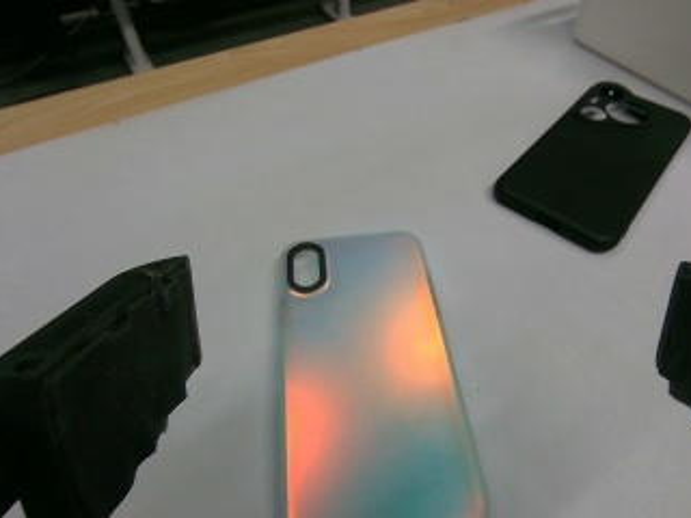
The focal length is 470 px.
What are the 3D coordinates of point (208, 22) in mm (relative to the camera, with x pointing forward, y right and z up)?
(1824, -517, 899)

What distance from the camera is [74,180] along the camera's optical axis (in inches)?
11.73

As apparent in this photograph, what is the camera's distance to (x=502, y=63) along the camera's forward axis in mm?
381

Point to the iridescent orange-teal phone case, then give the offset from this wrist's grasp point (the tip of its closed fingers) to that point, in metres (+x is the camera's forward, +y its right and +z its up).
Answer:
(374, 378), offset (0.087, -0.006, -0.043)

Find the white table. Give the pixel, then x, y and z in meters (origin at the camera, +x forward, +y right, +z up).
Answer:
[143, 184], at (0.295, -0.122, 0.045)

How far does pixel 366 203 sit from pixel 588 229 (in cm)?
12.6

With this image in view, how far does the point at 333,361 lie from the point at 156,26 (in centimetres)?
195.6

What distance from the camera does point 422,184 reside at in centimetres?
28.8

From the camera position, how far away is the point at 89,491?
0.209ft

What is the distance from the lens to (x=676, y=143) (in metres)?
0.296

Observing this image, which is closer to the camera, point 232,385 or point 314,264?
point 232,385

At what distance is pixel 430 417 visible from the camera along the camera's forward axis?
0.188 metres

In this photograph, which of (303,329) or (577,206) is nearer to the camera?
(303,329)

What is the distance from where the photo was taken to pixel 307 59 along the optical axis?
43.0 cm

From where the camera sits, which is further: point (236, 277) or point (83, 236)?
point (83, 236)

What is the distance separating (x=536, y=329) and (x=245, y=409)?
13.9cm

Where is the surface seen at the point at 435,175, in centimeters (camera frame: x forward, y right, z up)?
(29.2, 5.7, 5.2)

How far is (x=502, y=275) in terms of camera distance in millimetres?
241

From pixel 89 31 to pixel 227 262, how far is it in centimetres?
191.0
